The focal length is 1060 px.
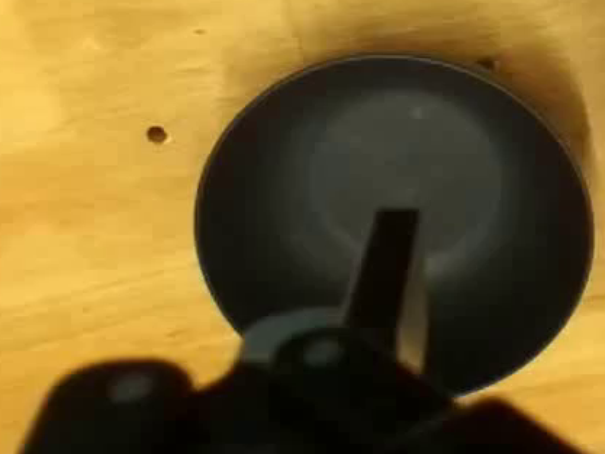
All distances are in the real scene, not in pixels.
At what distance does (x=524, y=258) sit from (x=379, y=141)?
3.62 inches

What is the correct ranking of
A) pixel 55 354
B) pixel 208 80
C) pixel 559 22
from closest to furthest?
pixel 559 22
pixel 208 80
pixel 55 354

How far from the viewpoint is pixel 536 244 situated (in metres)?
0.512

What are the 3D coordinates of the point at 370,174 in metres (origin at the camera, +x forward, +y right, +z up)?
(0.527, 0.034, 0.026)

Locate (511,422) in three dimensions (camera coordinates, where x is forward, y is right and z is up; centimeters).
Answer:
(9.6, 1.9, -1.8)

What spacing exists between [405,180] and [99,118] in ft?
0.496

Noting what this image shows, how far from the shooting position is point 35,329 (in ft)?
2.011

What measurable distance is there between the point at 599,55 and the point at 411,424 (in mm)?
414

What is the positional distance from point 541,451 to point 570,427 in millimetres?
516

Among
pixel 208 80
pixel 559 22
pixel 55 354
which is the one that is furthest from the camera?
pixel 55 354

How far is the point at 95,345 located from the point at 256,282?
0.438 feet

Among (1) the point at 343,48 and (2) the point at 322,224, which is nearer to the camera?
(1) the point at 343,48

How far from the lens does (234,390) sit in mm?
122

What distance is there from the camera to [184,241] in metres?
0.570

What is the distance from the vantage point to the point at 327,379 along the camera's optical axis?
4.47 inches

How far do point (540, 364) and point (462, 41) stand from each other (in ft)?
0.609

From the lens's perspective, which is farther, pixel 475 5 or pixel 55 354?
pixel 55 354

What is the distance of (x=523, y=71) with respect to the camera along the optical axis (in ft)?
1.616

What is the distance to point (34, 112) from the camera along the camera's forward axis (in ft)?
1.804

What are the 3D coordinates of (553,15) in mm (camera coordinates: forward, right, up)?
(477, 115, 98)

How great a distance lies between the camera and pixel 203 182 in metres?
0.477

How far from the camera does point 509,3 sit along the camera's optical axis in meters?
0.478

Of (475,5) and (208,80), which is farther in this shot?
(208,80)
